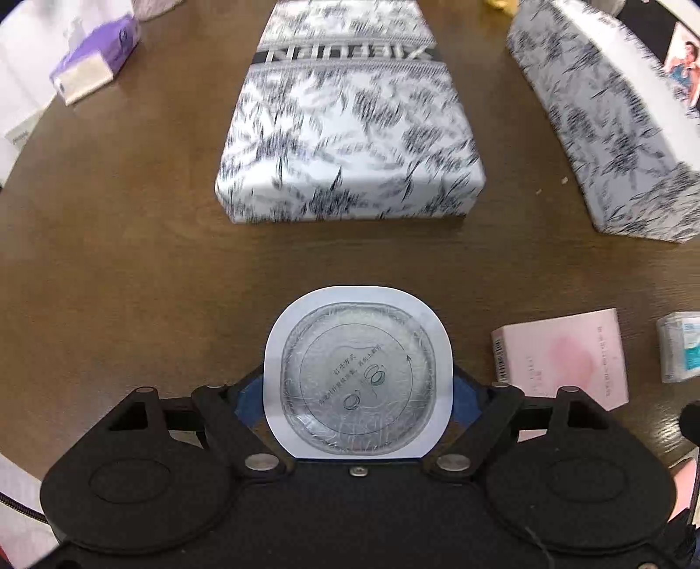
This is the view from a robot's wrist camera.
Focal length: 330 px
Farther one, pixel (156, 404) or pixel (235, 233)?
Pixel (235, 233).
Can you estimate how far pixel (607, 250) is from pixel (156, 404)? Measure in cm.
Roughly 30.6 centimetres.
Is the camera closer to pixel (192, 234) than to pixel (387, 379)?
No.
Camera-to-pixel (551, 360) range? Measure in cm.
Roughly 16.5 centimetres.
